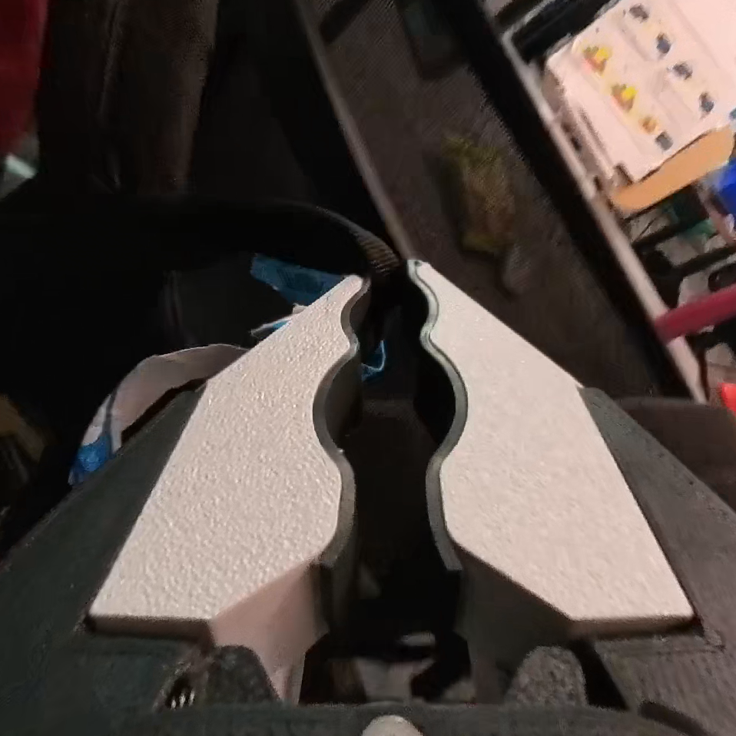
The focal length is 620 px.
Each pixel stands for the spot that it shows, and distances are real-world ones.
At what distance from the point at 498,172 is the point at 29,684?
0.845 feet

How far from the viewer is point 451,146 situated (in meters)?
0.274

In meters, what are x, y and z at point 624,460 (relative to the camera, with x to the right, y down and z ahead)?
(0.035, 0.012, 0.082)

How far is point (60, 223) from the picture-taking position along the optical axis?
8.17 inches

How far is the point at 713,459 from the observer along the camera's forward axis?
264 millimetres

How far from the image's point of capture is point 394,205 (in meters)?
0.281

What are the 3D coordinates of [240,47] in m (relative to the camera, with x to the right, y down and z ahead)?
(-0.065, -0.170, 0.315)

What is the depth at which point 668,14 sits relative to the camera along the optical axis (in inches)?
41.27

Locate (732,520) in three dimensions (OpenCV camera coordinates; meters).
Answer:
(0.044, 0.018, 0.074)

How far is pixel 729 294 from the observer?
1191 mm

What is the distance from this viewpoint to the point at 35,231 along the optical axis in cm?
21.3

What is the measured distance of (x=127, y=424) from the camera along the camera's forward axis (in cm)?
17.1

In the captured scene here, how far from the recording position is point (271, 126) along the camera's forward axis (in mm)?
316
